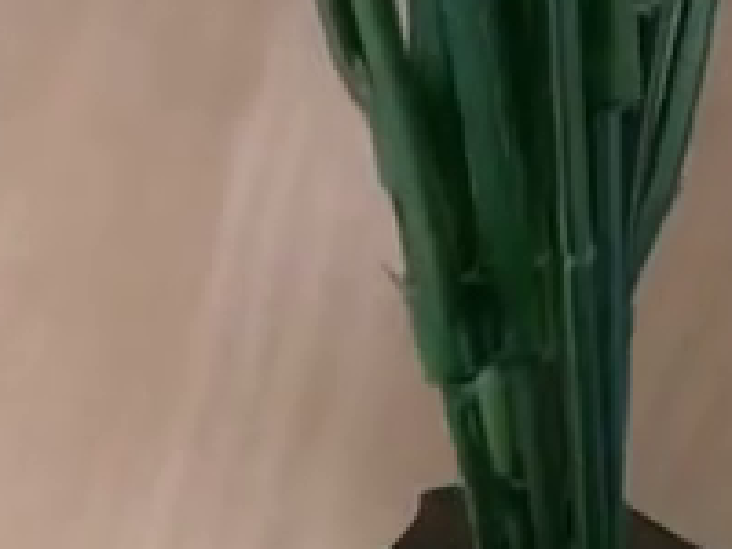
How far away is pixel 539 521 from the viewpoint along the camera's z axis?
8.6cm

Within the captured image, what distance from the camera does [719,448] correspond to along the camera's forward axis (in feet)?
0.357

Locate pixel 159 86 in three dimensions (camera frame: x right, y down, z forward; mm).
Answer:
(-20, -18, 115)

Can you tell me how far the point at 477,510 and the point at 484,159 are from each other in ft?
0.085

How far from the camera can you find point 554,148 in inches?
3.41

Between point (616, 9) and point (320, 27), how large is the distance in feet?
0.107

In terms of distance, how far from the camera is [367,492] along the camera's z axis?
0.380ft

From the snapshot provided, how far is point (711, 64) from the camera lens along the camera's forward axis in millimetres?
106

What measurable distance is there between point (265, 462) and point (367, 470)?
1.0 cm

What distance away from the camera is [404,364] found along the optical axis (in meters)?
0.114

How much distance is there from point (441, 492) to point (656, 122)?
39 mm

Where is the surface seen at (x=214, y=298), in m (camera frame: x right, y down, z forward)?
(-0.015, 0.002, 0.117)

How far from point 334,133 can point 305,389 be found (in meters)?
0.025

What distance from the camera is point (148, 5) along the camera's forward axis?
0.115 metres

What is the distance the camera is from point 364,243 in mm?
113

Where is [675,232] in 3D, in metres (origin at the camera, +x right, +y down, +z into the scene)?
(0.028, -0.004, 0.108)

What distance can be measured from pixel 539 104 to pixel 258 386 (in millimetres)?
45

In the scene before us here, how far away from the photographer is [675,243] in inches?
4.24
